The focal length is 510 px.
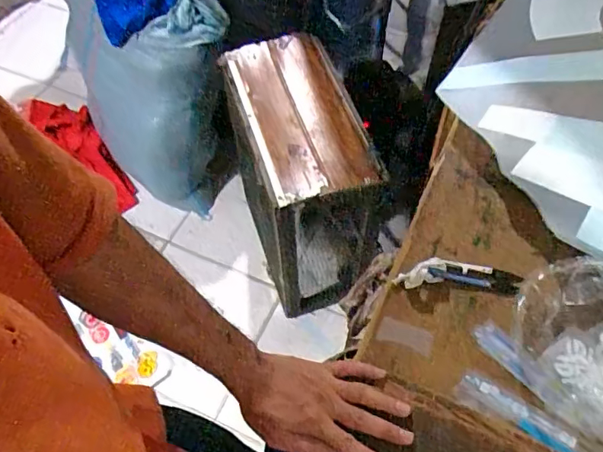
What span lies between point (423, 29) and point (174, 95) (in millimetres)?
913

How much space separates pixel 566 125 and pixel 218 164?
1065 mm

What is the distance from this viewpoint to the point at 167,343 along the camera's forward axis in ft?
1.576

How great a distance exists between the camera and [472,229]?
26.77 inches

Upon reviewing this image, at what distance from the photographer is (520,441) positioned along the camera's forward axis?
1.750 ft

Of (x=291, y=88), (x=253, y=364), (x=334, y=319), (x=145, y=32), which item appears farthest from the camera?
(x=334, y=319)

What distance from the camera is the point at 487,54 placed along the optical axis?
2.558 feet

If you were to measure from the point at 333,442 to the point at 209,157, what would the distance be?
1.176 metres

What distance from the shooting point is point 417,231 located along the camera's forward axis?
0.688 meters

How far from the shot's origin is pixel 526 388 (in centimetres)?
57.0

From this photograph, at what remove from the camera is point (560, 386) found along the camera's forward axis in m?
0.564

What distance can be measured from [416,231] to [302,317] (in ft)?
2.761

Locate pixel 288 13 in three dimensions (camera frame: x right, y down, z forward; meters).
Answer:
(-0.037, -0.603, 1.440)

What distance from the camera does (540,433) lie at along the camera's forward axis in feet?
1.844

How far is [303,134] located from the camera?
1.091m

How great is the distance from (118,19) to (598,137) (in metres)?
1.188

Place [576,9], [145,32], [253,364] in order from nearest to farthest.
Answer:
[253,364] < [576,9] < [145,32]

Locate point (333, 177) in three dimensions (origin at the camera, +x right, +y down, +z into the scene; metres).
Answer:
(0.066, -0.100, 1.049)

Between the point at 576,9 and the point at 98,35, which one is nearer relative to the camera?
the point at 576,9

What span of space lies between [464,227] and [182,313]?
401 millimetres

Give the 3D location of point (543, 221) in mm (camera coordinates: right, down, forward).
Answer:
(307, -5, 637)

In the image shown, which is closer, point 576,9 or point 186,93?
point 576,9

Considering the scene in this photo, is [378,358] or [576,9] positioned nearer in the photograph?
[378,358]
